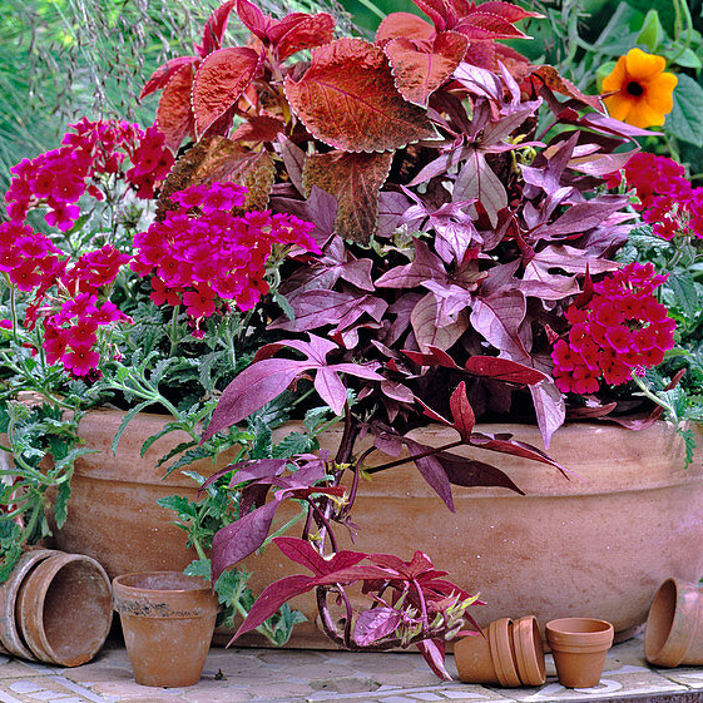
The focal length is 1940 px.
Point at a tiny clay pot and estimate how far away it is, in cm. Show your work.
Position in the image: (166, 625)
Endpoints: (156, 570), (177, 687)
Size in the image = sqrt((177 - 156)^2 + (687 - 570)^2) = 119 px
Physical size ≈ 6.5 cm
Depth = focal length * physical size / size in the image = 1940 * 6.5 / 119 = 106.0 cm
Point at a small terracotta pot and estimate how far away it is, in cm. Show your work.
Position in the image: (65, 609)
Endpoints: (62, 664), (69, 554)
Size in the image = sqrt((69 - 62)^2 + (664 - 554)^2) = 110 px
Physical size ≈ 6.4 cm
Depth = focal length * physical size / size in the image = 1940 * 6.4 / 110 = 112.9 cm
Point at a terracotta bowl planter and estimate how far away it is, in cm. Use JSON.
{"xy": [402, 514], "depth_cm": 112.1}
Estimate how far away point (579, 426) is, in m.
1.142
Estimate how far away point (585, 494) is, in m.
1.131
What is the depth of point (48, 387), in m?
1.173
